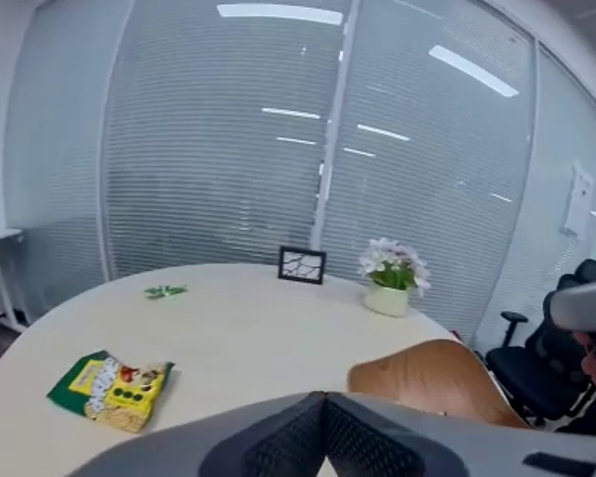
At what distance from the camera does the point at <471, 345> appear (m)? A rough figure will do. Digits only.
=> 1.05
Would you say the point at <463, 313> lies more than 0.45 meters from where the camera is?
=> yep
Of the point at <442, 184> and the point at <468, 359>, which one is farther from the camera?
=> point at <442, 184>
